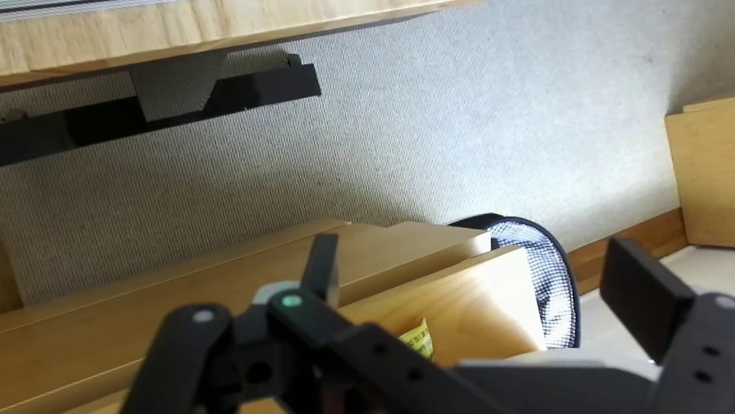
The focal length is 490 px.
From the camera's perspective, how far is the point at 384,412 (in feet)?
0.269

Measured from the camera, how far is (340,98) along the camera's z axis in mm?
1188

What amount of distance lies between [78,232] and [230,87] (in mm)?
422

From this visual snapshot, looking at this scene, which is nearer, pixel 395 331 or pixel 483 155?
pixel 395 331

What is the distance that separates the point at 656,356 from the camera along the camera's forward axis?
13.0 cm

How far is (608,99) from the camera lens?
1513mm

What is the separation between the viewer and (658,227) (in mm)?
1608

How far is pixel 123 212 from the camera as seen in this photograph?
3.369 feet

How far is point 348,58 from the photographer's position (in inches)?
47.00

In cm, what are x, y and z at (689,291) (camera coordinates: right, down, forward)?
(8.3, 2.2, 12.6)

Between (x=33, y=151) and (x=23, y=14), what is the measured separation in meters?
0.640

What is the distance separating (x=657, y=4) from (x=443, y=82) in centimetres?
86.7

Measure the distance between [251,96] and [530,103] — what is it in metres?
0.804

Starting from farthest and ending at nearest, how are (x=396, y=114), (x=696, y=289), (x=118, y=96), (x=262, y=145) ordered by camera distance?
(x=696, y=289) → (x=396, y=114) → (x=262, y=145) → (x=118, y=96)

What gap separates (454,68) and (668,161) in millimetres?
862

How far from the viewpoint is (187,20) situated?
391 millimetres

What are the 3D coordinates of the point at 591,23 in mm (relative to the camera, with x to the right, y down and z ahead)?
(683, -561, 1479)

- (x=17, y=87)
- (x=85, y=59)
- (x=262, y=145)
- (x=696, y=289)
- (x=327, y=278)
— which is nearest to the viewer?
(x=327, y=278)

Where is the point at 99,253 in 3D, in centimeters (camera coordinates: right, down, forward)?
(-54.6, 9.5, 101.4)

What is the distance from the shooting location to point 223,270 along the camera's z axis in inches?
30.09

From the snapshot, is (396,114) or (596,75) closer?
(396,114)

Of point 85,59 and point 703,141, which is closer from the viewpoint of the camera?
point 85,59

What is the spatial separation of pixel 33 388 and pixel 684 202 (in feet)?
5.937
